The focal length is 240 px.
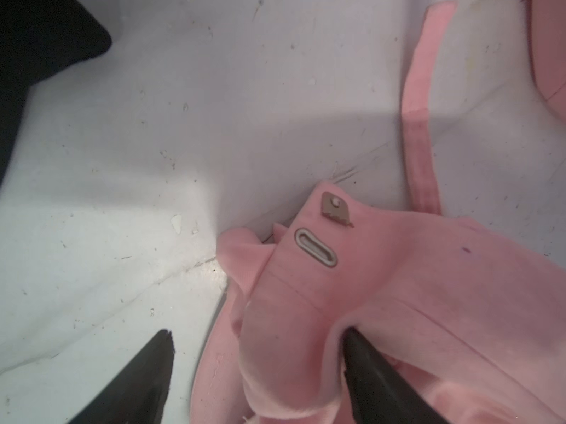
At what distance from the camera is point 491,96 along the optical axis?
0.159 m

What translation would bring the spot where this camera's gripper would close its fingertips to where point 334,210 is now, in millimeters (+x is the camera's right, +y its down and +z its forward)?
(36, -51, 38)

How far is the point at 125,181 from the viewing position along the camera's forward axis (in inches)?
4.82

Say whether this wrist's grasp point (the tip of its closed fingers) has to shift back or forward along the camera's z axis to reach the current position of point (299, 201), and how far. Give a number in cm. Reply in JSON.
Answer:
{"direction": "forward", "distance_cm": 5.5}

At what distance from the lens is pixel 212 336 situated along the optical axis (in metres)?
0.164

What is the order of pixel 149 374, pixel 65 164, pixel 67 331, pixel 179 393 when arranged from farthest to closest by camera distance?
pixel 179 393, pixel 67 331, pixel 65 164, pixel 149 374

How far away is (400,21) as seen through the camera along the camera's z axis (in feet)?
0.433

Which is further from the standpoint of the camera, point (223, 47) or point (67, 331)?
point (67, 331)

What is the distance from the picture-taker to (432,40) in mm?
139

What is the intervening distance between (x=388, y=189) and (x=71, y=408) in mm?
262

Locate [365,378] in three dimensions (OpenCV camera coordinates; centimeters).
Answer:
(2.6, 5.0, 8.0)

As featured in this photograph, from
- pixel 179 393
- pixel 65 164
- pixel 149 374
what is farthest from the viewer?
pixel 179 393

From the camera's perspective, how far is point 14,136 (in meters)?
0.101

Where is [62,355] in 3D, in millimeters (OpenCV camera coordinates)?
(-145, 88, 144)

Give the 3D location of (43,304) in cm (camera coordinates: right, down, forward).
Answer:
(-14.5, 5.3, 13.1)

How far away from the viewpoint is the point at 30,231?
0.387 ft

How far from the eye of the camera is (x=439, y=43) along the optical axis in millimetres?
141

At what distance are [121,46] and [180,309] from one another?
0.143 metres

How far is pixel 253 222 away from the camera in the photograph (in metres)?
0.147

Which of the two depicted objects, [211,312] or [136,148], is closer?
[136,148]

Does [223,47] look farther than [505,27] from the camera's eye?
No

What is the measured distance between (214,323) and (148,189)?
0.315ft

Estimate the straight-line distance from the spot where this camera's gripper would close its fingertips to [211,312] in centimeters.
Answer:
7.8

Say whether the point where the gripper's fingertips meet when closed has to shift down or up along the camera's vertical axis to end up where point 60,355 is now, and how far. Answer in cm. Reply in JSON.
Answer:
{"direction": "down", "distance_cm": 3.9}

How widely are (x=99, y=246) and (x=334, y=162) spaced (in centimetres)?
14.6

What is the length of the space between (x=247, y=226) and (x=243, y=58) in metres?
0.086

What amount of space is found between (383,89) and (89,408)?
17.6cm
